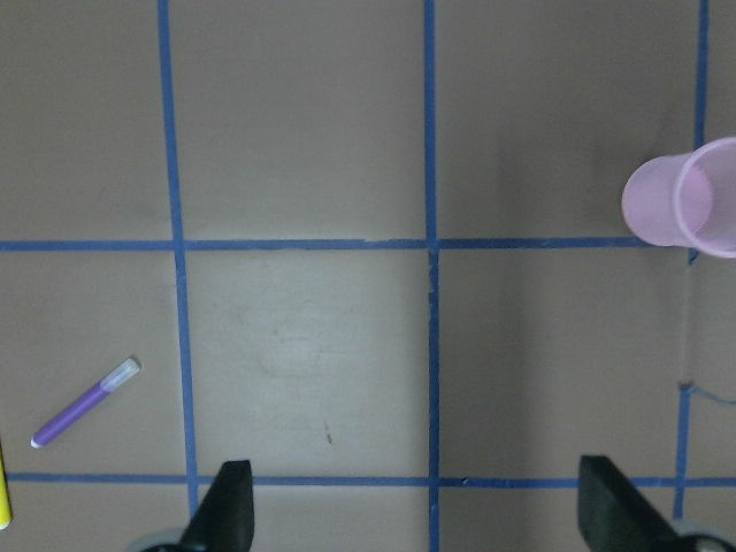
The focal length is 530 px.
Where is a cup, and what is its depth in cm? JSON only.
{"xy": [660, 212], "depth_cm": 41.9}
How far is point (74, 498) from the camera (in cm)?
53.8
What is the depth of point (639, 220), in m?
0.46
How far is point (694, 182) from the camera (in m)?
0.48
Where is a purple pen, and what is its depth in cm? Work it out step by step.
Pixel: (129, 368)
Edge pixels: (31, 445), (136, 362)
Size in the image = sqrt((136 - 31)^2 + (445 - 362)^2) = 134 px
Real size: about 13.5 cm
Distance from the camera = focal length * real size / size in the image = 530 * 13.5 / 134 = 53.4 cm
